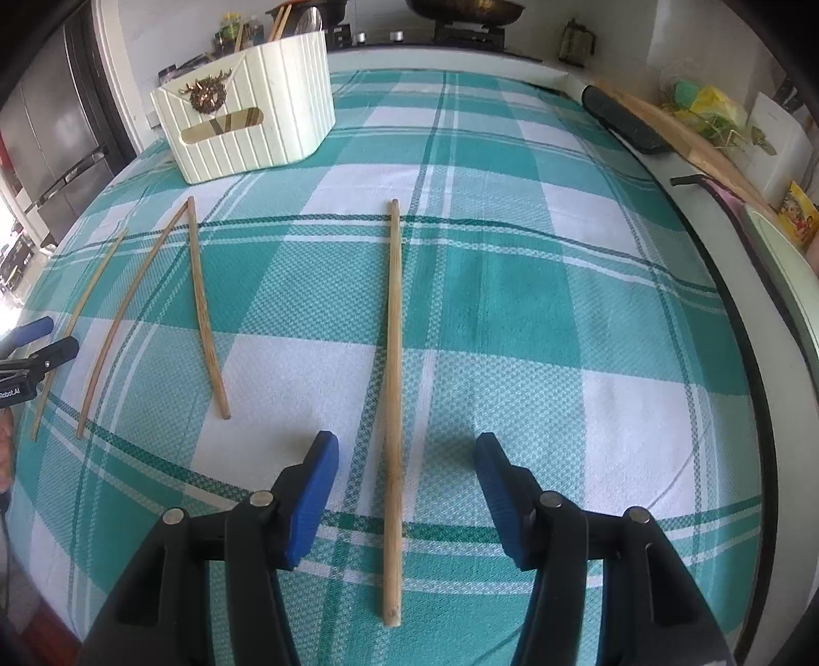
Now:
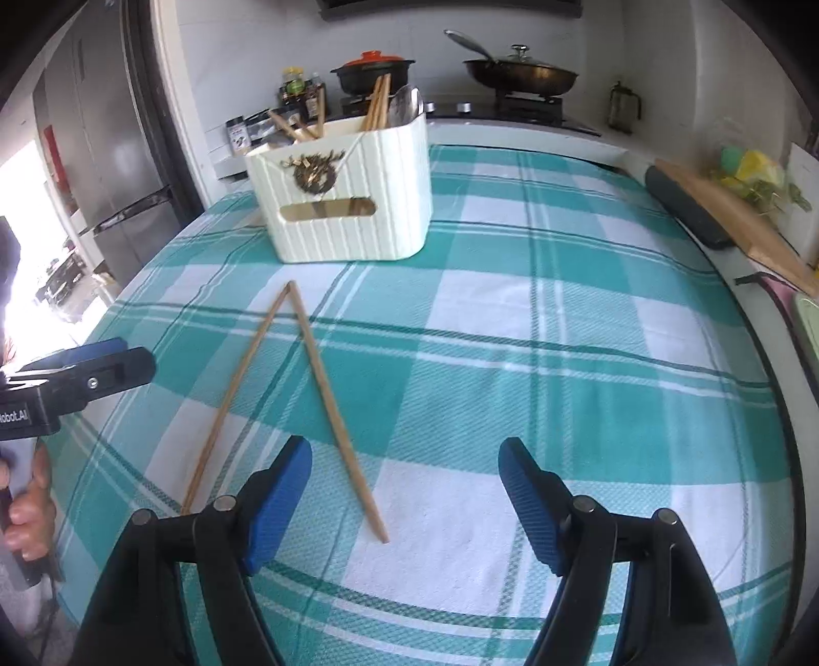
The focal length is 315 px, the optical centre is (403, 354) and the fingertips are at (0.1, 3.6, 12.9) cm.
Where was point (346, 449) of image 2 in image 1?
[204, 330]
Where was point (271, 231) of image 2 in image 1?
[176, 156]
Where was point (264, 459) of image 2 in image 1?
[142, 352]
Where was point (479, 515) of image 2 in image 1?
[323, 386]
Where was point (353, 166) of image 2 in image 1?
[240, 80]
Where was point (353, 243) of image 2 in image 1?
[246, 153]
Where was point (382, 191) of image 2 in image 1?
[267, 99]
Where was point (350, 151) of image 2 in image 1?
[237, 67]
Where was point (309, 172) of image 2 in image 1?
[202, 94]
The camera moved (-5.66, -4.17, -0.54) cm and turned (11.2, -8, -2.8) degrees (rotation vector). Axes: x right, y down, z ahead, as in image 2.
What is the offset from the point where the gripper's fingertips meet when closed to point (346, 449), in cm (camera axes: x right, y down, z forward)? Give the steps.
Match in image 1: (204, 330)
Lens distortion: too large to triangulate
Depth by eye ≈ 17.1 cm
Right of the camera ≈ -3.2 cm
Down from the camera ≈ 5.4 cm
From the fingertips = (right, down, depth) − fingertips = (-3.2, 5.4, 17.1) − (0.1, 3.6, 12.9) = (-3.3, 1.8, 4.2) cm
Between the fingers? no
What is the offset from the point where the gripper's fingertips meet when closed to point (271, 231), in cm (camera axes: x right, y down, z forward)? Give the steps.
Match in image 1: (176, 156)
Lens distortion: too large to triangulate
Depth by eye ≈ 28.3 cm
Right of the camera ≈ -13.4 cm
Down from the camera ≈ -12.5 cm
From the fingertips = (right, down, depth) − fingertips = (-13.4, -12.5, 28.3) − (0.1, 3.6, 12.9) = (-13.5, -16.1, 15.4) cm
Between the fingers? no
